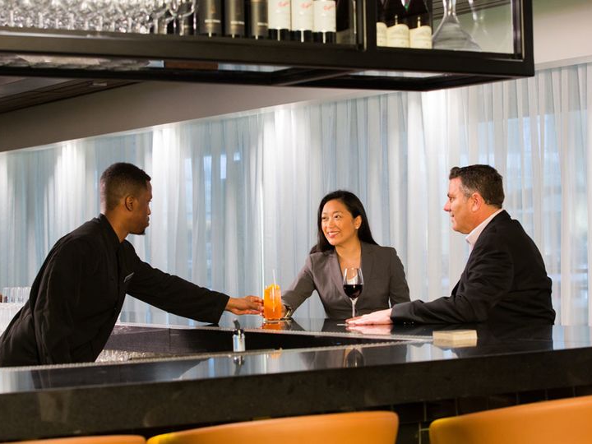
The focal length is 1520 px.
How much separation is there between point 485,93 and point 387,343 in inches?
235

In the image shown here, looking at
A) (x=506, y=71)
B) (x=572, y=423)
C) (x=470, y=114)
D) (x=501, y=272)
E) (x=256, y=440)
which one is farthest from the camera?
(x=470, y=114)

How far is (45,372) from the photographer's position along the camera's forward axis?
347 centimetres

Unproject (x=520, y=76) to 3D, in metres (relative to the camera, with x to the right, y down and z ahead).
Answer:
(0.69, -0.45, 4.63)

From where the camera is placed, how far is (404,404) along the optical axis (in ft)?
12.8

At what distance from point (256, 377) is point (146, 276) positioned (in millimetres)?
3313

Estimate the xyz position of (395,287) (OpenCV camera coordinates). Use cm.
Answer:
(48, 32, 736)

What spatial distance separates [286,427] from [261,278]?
10034mm

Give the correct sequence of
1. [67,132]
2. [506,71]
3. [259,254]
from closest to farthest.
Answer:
[506,71], [259,254], [67,132]

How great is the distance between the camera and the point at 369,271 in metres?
7.39

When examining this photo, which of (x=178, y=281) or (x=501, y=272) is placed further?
(x=178, y=281)

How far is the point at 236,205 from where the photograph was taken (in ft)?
43.9

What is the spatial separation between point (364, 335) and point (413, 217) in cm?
601

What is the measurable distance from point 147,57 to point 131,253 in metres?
2.33

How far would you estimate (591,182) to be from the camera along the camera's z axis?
9414mm

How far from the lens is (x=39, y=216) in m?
16.9

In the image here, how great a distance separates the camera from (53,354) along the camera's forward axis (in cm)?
503

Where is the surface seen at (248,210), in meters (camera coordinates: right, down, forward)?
(-0.41, -0.10, 13.25)

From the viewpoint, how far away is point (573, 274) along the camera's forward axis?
377 inches

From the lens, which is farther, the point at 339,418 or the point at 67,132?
the point at 67,132

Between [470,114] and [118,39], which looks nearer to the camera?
[118,39]

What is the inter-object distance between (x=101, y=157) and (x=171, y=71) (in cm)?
1130

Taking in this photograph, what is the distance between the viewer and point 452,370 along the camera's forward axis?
367 centimetres
